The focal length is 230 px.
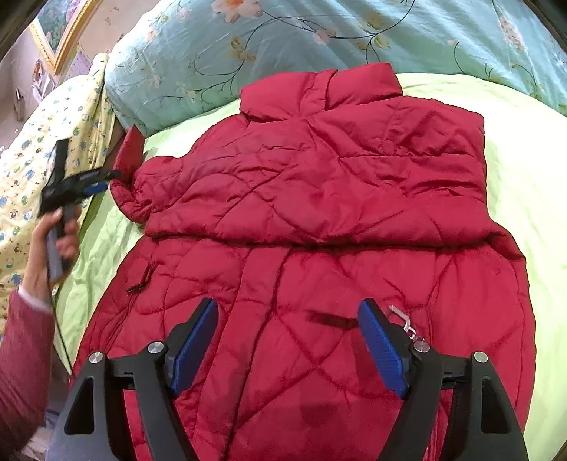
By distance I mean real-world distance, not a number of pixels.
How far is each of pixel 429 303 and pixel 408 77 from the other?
0.385 meters

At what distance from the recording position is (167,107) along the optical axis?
504 millimetres

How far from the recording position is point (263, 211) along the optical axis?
0.214m

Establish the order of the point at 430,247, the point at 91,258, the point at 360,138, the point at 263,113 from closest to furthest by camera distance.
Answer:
1. the point at 430,247
2. the point at 360,138
3. the point at 263,113
4. the point at 91,258

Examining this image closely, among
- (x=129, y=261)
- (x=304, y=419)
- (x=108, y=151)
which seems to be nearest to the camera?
(x=304, y=419)

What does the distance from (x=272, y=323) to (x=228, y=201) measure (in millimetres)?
136

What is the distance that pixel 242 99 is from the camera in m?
0.353

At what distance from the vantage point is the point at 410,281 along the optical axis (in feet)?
0.472

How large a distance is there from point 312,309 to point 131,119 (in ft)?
2.543

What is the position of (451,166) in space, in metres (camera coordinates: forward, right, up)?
(0.162, 0.154, 0.061)

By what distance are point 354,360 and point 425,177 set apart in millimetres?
168

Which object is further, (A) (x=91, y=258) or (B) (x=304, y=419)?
(A) (x=91, y=258)

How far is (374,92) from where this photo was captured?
259 millimetres

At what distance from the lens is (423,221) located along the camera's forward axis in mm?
157

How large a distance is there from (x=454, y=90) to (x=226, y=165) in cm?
38.9

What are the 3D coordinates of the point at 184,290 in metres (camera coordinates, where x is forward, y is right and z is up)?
(0.214, -0.102, -0.061)

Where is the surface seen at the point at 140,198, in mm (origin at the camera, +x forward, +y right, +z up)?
(329, -241, 57)

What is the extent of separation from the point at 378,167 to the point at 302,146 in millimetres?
87

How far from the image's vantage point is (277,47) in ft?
1.094

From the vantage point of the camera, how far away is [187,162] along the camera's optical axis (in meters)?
0.309

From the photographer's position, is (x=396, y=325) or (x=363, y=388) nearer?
(x=396, y=325)

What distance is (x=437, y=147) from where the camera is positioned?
0.169m

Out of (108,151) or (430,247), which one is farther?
(108,151)
